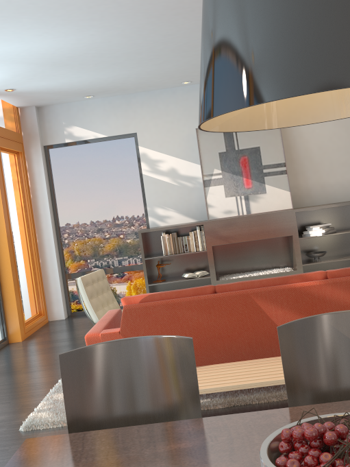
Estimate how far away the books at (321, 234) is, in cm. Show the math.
Edge pixels: (302, 234), (336, 231)
Actual span: about 46.5 cm
Span in the image = sqrt((336 - 302)^2 + (234 - 231)^2) = 34 px
Focal length: about 610 px
Distance = focal length * actual span / span in the image = 610 * 46.5 / 34 = 834.3 cm
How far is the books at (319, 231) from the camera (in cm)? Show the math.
Edge pixels: (303, 232), (334, 231)
Actual span: about 43.7 cm
Span in the image = sqrt((334 - 303)^2 + (232 - 231)^2) = 31 px
Distance = focal length * actual span / span in the image = 610 * 43.7 / 31 = 859.9 cm
